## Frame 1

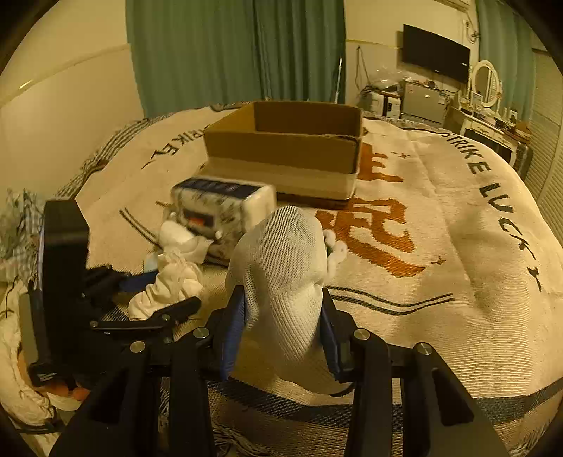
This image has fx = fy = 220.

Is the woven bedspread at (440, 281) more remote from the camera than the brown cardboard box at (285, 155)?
no
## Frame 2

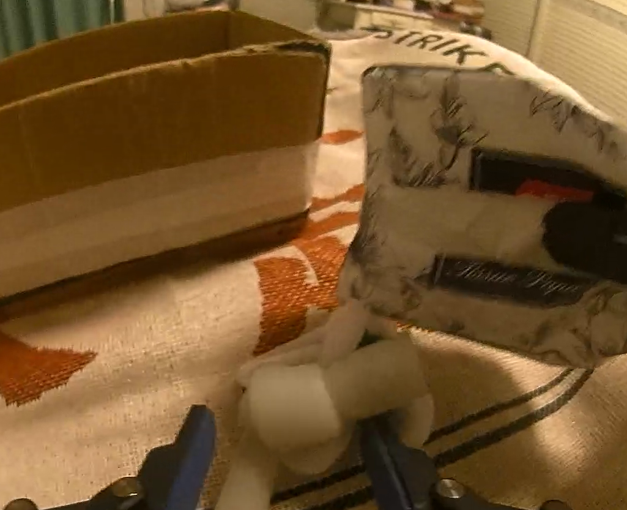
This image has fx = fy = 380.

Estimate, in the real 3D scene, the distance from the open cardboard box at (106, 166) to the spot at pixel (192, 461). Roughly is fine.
4 inches
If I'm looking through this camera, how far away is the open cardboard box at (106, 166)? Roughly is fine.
5 inches
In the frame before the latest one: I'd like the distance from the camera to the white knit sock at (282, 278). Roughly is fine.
4 inches
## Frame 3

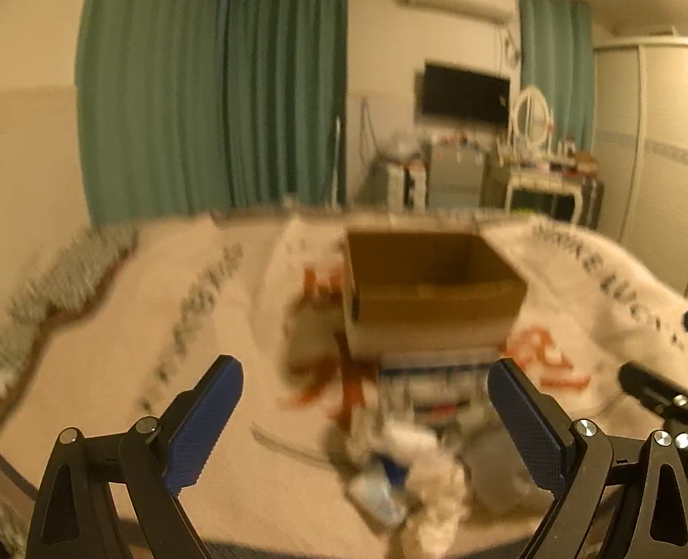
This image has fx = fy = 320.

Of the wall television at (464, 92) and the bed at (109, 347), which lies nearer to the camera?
the bed
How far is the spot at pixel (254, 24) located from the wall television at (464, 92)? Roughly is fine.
66 inches
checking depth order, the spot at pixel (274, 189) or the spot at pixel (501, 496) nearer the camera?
the spot at pixel (501, 496)
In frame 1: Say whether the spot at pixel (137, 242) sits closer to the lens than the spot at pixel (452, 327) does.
no
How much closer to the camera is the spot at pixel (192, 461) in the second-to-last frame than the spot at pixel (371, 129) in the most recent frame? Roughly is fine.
81 inches
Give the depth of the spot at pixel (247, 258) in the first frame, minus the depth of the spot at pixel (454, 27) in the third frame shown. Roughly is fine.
-63 inches
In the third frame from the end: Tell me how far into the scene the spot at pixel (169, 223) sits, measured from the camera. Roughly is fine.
9 inches
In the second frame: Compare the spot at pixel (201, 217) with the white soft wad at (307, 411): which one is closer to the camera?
the white soft wad at (307, 411)
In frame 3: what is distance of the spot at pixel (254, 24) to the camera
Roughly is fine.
68 inches
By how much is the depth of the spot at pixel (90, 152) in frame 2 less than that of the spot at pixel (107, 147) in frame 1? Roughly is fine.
19 inches
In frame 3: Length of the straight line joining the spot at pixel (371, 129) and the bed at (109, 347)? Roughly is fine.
87 inches
